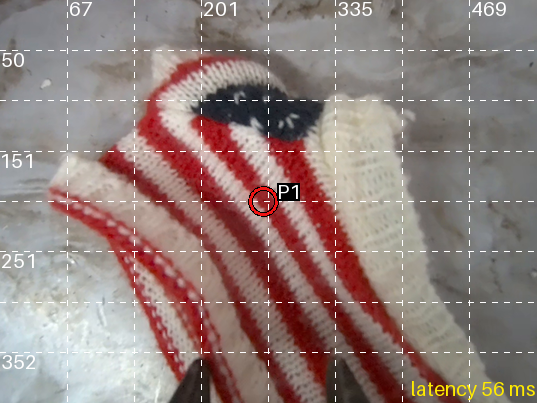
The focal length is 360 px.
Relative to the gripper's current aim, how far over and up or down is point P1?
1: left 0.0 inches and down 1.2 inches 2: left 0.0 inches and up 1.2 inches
2

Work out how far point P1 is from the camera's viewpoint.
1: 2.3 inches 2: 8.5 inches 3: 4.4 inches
3

